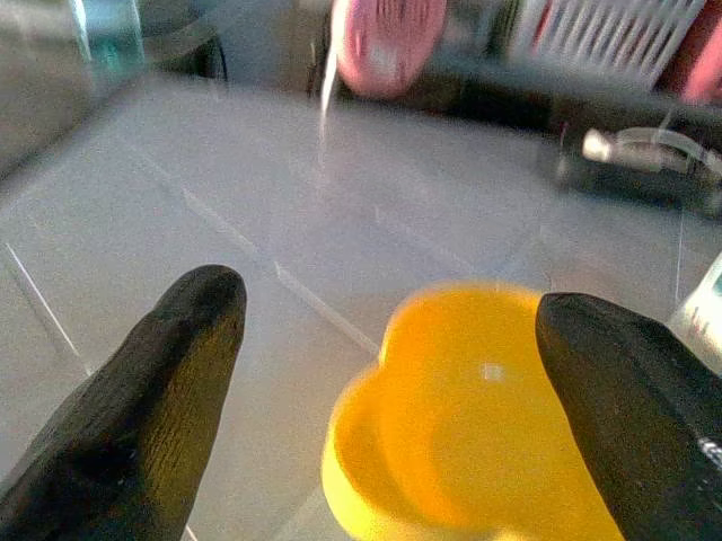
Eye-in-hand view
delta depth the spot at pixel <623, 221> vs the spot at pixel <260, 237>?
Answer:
approx. 0.132 m
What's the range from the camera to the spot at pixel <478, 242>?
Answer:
approx. 0.331 m
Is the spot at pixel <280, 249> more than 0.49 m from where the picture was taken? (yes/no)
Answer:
no
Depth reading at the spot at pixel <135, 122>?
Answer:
approx. 0.412 m
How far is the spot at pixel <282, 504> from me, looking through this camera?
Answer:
approx. 0.150 m
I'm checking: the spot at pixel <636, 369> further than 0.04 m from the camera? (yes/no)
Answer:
yes
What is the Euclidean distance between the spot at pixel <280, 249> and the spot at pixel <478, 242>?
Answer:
approx. 0.144 m
